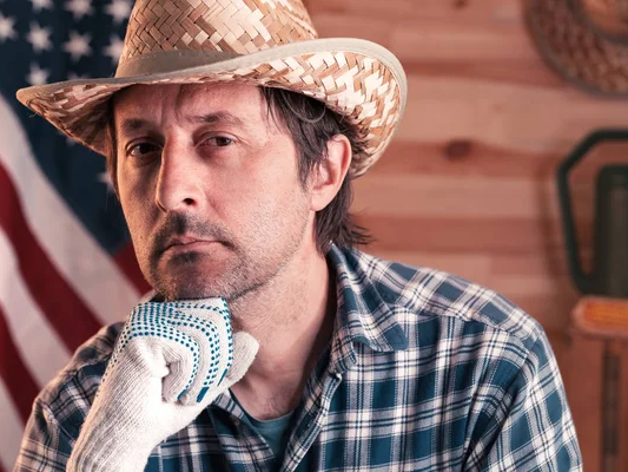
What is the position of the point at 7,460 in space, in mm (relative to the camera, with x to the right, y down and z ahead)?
(-848, 621, 2452)

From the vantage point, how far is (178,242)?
1298 mm

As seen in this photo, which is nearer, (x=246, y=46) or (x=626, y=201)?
(x=246, y=46)

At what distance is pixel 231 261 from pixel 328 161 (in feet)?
0.99

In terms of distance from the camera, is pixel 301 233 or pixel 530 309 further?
pixel 530 309

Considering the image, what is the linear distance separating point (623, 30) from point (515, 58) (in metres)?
0.30

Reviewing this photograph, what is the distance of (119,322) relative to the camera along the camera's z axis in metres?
1.58

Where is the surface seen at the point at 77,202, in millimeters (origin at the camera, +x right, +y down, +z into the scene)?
(-647, -92, 2424)

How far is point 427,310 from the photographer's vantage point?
1.49 m

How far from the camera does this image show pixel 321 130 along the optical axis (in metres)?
1.48

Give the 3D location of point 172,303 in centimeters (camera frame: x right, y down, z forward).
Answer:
(-21, 10, 130)

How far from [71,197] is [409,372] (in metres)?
1.32

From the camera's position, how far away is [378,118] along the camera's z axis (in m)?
1.51

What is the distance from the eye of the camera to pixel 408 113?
8.53ft

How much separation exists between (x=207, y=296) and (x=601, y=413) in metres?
1.37

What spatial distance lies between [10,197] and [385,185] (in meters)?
1.07

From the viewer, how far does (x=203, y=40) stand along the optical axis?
4.25 ft

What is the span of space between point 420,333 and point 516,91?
1.32 metres

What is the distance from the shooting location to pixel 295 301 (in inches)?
58.2

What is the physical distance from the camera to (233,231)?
4.32 ft

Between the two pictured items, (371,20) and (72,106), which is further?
(371,20)
